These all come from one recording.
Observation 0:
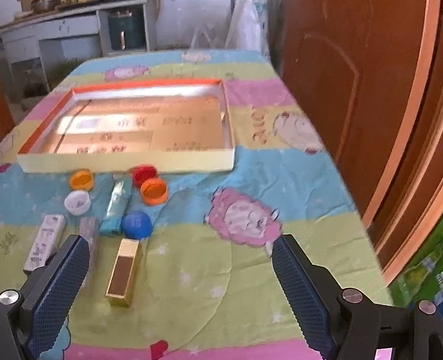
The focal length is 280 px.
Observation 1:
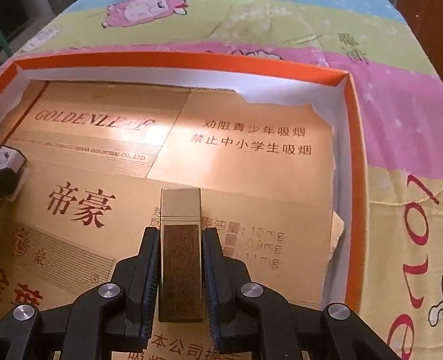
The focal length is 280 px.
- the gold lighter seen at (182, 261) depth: 11.3 cm.
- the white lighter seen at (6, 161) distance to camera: 15.4 cm.
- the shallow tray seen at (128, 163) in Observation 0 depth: 33.0 cm.
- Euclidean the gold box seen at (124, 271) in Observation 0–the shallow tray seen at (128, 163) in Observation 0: 15.1 cm.
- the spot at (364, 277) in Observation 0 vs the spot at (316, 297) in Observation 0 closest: The spot at (316, 297) in Observation 0.
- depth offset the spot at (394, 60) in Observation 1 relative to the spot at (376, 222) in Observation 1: 8.8 cm.
